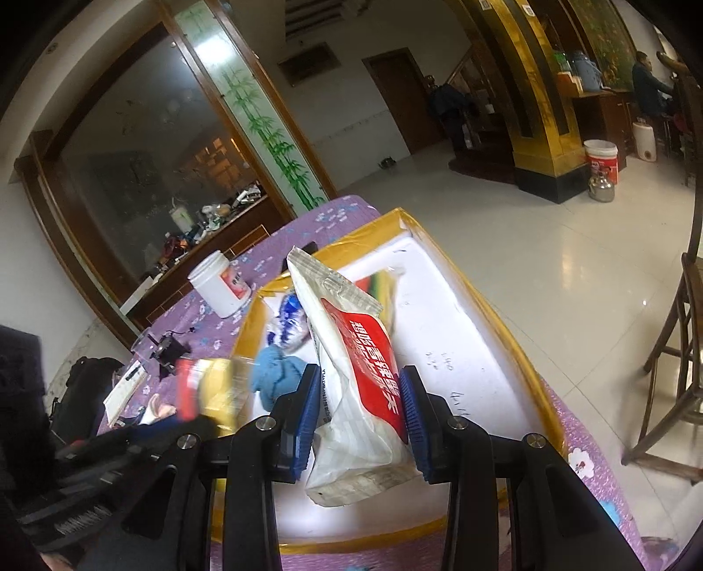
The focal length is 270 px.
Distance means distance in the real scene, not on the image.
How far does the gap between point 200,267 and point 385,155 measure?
15.010 ft

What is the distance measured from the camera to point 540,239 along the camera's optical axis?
4.289ft

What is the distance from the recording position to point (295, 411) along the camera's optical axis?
0.281 feet

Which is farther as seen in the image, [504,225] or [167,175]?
[504,225]

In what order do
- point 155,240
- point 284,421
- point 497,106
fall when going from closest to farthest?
point 284,421
point 155,240
point 497,106

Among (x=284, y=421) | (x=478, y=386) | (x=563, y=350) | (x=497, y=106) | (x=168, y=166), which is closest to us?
(x=284, y=421)

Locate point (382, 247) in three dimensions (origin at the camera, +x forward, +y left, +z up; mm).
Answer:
(342, -31, 71)

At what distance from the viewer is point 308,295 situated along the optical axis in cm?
12.4

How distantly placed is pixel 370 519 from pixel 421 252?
261 millimetres

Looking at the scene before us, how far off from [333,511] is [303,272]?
14.7cm

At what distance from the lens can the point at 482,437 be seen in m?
0.070

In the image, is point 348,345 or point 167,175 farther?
point 167,175

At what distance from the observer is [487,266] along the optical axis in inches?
54.59

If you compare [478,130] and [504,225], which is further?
[478,130]

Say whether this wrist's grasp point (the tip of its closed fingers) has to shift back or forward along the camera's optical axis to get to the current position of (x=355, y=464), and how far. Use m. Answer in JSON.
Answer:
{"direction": "back", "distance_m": 0.045}

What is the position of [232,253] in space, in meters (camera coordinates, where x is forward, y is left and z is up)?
(1.253, 0.642, 0.248)

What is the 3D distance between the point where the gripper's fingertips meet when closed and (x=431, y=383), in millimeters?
66

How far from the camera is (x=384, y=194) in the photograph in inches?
123.34

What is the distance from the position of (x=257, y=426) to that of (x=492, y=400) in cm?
12.9

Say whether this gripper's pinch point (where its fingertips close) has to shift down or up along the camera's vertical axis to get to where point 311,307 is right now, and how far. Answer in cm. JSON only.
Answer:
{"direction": "up", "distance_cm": 3.4}

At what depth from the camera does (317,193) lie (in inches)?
54.30

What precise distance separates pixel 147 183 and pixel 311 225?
126.9cm

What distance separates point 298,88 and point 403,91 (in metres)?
1.832

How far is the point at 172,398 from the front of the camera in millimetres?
344

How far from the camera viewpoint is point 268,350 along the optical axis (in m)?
0.226

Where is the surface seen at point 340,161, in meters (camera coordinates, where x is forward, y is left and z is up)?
(4.068, 0.298, 2.351)

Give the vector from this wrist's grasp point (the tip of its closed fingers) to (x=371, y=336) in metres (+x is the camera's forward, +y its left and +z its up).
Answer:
(0.003, -0.005, 0.020)
